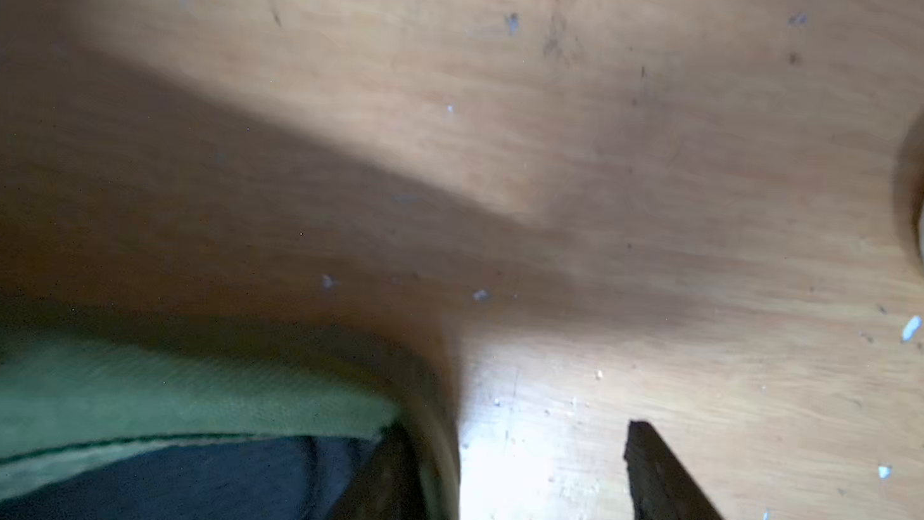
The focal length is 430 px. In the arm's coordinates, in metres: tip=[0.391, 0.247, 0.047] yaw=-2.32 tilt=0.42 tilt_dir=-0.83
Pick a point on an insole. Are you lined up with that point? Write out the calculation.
Insole: pixel (145, 493)
Where the gripper would land: (505, 377)
Error right in the image ≈ -0.104 m
Error up in the image ≈ -0.029 m
Image right, in the arm's axes = (cos(yaw), sin(yaw)) = (cos(-2.32), sin(-2.32)) = (-0.681, -0.732)
Image up, in the arm's axes = (-sin(yaw), cos(yaw)) = (0.732, -0.681)
Move = error right * image right + error up * image up = -0.104 * (-0.681, -0.732) + (-0.029) * (0.732, -0.681) = (0.050, 0.096) m
Goal = tip + move = (0.391, 0.247) + (0.050, 0.096) = (0.441, 0.343) m
Distance to move = sqrt(0.050^2 + 0.096^2) = 0.108 m
Lined up (within 0.02 m)? 0.108 >= 0.02, so no
